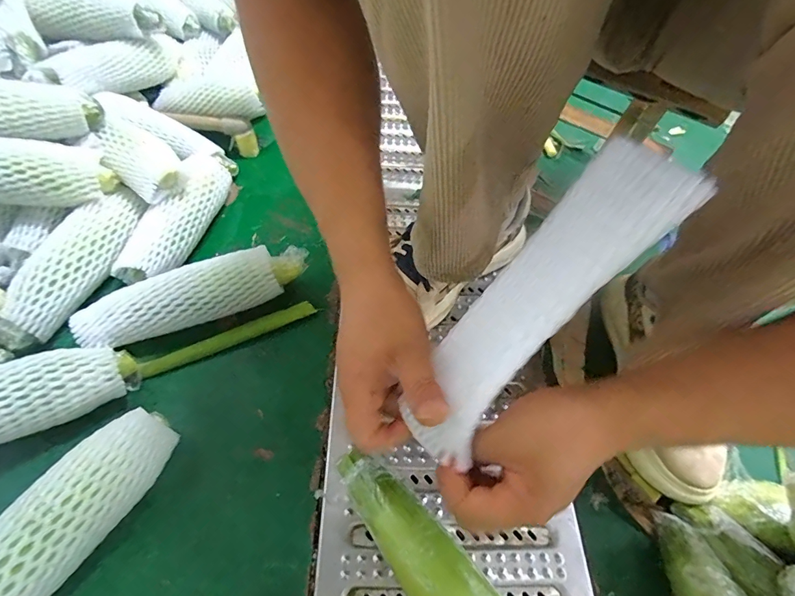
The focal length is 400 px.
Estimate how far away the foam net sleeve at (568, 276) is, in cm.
23.3
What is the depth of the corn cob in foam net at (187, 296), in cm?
46.6
